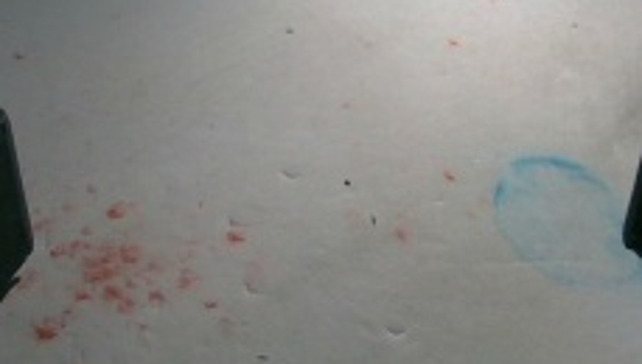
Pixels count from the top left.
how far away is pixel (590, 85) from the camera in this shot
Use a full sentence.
The z-distance from the camera to pixel (590, 85) is 23.0 centimeters.
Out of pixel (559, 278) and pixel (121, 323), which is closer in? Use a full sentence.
Measured from the camera, the closer of pixel (559, 278) and pixel (121, 323) is pixel (121, 323).
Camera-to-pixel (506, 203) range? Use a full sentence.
The z-distance from the camera to pixel (506, 203) is 18.4 centimeters.
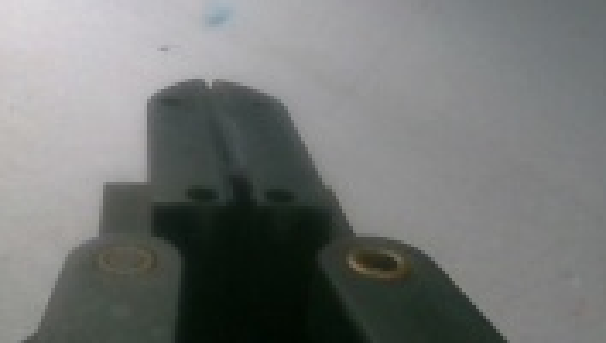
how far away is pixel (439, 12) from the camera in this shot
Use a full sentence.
The z-distance from the camera to pixel (439, 12) is 23.7 centimeters.
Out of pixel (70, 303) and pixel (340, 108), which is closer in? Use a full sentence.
Measured from the camera, the closer of pixel (70, 303) and pixel (340, 108) is pixel (70, 303).
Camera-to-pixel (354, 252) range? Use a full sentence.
The z-distance from the camera to pixel (354, 252) is 7.7 centimeters.
